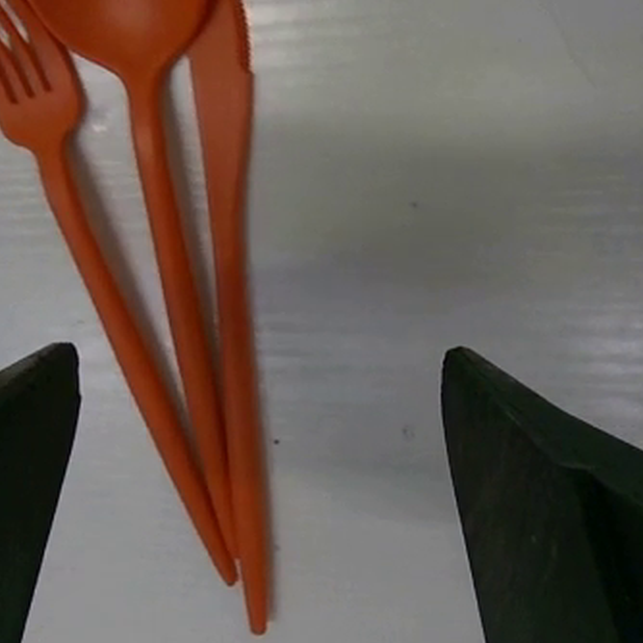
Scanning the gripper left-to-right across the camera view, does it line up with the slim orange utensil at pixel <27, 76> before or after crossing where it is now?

before

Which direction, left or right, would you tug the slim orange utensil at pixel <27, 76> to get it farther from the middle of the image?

left

